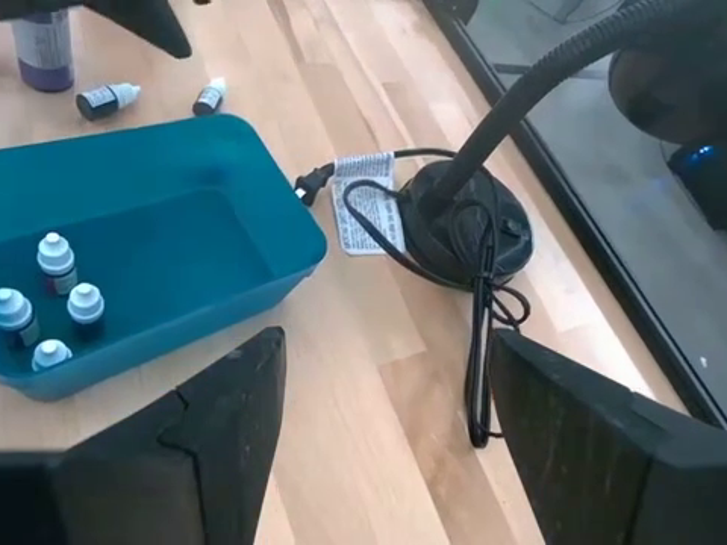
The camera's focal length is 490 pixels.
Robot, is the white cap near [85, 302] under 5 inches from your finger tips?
nope

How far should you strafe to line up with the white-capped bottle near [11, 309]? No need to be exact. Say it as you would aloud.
left seven inches

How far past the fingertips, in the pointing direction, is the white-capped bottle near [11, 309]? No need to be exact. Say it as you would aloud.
five inches

